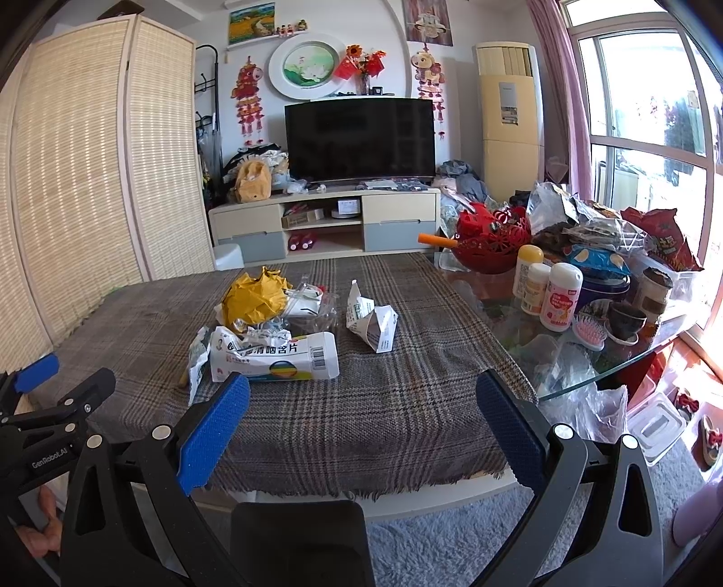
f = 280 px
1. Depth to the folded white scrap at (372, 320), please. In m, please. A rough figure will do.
Looks like 0.4 m.
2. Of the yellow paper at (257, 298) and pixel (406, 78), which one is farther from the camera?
Pixel (406, 78) is farther.
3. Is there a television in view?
Yes, there is
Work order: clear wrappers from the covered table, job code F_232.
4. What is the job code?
The job code is F_232.
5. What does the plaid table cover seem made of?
Woven fabric
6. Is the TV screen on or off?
Off
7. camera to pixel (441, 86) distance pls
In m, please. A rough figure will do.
Approximately 1.7 m.
